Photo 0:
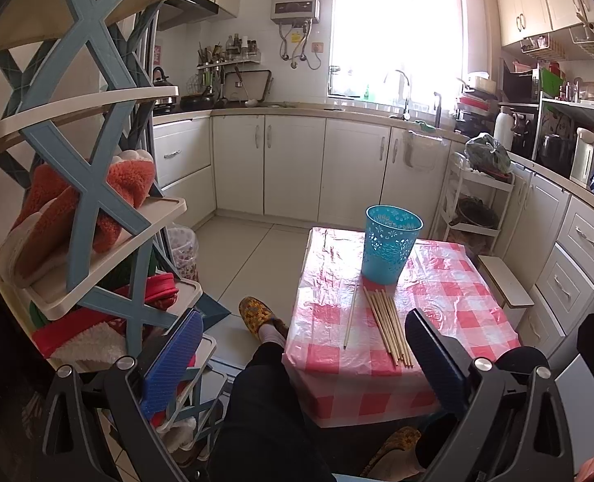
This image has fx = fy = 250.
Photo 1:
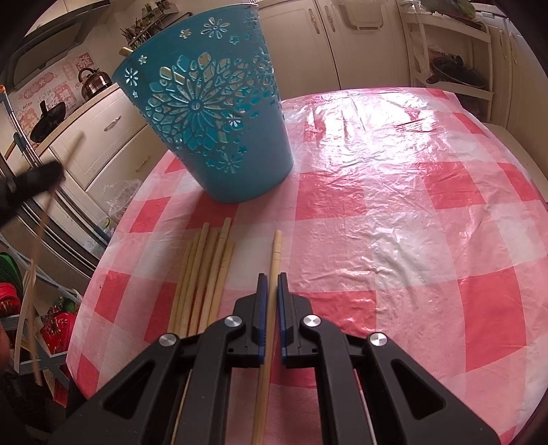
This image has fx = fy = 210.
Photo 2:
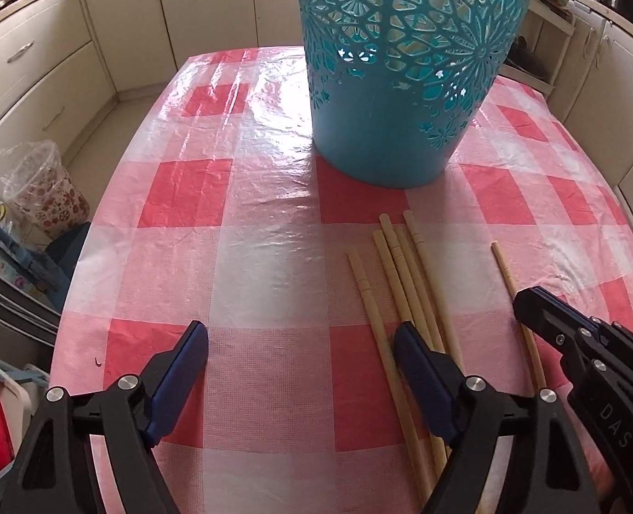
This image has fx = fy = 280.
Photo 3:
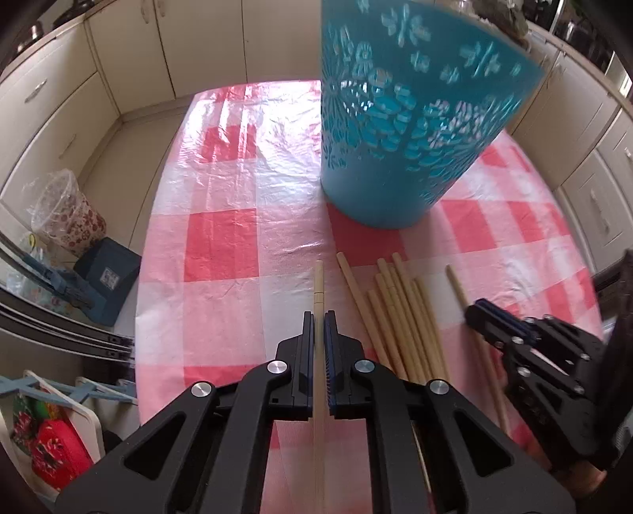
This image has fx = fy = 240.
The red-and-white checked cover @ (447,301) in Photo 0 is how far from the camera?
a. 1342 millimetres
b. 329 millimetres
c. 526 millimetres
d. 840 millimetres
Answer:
c
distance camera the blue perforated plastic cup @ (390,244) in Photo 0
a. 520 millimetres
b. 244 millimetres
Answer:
a
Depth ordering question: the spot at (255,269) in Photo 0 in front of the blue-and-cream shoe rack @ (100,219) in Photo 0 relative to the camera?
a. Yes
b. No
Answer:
b
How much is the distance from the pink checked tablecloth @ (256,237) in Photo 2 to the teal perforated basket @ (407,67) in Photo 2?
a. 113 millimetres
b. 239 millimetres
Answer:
a
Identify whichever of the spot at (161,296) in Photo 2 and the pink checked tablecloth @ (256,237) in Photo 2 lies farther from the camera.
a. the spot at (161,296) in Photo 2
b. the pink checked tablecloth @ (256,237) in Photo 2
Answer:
b
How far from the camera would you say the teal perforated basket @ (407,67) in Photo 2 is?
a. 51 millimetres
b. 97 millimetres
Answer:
b
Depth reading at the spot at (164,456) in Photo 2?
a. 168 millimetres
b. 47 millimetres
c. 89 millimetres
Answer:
c
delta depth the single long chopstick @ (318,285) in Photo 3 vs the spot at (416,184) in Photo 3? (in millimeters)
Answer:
29 millimetres.
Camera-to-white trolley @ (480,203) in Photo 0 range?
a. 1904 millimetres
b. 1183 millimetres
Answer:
b
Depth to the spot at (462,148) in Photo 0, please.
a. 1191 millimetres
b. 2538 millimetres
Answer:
a
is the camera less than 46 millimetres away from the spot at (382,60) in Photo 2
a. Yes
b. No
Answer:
b
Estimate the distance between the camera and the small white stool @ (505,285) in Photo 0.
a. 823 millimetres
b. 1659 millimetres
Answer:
a
